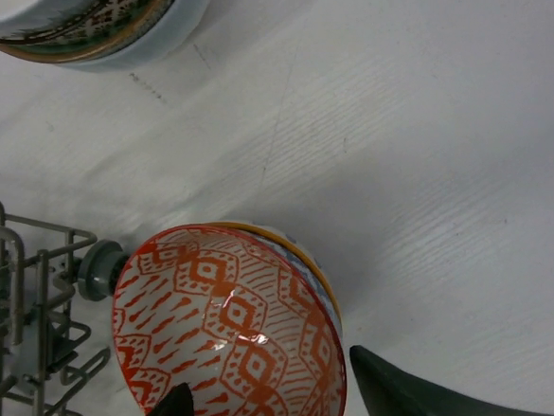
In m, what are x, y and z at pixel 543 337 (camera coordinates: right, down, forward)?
(0.146, 0.071, 0.199)

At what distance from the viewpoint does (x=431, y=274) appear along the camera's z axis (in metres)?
0.202

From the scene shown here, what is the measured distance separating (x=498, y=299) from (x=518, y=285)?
13 mm

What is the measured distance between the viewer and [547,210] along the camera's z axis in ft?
0.600

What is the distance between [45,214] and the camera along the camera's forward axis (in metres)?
0.238

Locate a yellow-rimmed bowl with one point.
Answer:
(322, 277)

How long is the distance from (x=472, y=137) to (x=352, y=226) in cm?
7.2

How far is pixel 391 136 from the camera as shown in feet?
0.606

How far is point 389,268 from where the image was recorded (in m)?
0.205

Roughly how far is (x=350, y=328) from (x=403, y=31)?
0.526 ft

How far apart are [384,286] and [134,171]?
15.8 centimetres

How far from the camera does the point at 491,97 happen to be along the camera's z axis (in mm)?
171

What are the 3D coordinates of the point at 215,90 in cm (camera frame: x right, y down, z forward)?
(-3.2, -6.1, 19.7)

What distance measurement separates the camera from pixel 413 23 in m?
0.172

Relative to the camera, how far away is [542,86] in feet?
0.546

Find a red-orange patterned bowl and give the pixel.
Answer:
(226, 335)
